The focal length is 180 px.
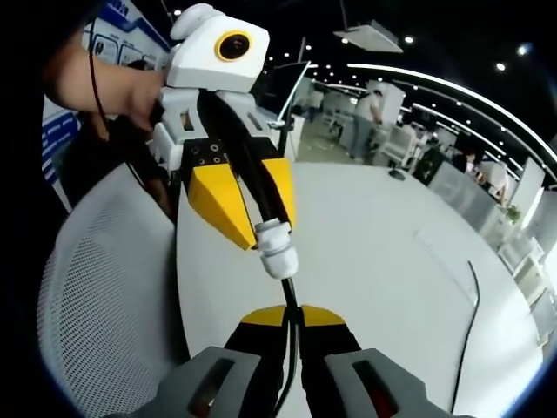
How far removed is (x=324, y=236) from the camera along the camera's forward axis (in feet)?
1.240

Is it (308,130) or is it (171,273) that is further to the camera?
(308,130)

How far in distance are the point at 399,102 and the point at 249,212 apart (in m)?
5.219

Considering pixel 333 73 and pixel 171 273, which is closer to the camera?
pixel 171 273

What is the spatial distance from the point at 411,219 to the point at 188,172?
2.078ft

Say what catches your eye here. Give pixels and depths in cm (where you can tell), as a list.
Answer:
- cable [289,300]
- gland [276,245]: 9.4 cm

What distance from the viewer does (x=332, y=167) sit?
0.713m

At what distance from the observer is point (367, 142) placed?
3256 millimetres

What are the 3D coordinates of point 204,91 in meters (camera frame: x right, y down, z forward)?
(-0.067, -0.102, 0.113)

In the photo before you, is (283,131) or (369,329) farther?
(283,131)

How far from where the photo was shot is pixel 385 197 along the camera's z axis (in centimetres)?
59.6

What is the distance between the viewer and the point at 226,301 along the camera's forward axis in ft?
0.760

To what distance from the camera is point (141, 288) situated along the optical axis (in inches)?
7.28

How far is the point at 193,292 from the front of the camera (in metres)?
0.229

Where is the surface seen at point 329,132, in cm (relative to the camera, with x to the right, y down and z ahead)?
(113.6, -225.0, 448.5)

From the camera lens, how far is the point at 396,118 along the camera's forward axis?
11.939 ft

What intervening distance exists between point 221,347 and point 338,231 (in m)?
0.326

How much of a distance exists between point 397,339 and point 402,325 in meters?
0.031
